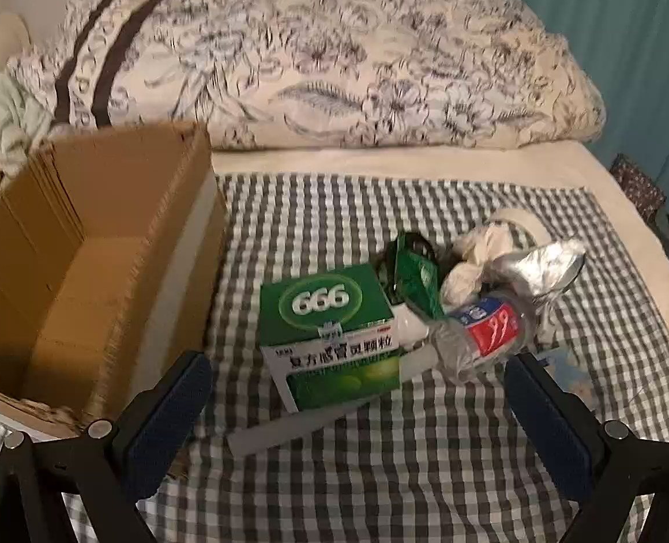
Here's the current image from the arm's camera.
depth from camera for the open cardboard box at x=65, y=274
13.5 inches
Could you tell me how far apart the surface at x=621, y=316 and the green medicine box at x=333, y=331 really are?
14.1 inches
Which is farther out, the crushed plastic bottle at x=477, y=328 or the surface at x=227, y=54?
the surface at x=227, y=54
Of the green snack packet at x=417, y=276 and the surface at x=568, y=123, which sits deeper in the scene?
the surface at x=568, y=123
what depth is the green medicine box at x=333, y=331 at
8.9 inches
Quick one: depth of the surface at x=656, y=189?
48.8 inches
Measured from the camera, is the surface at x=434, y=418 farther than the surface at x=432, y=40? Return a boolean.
false
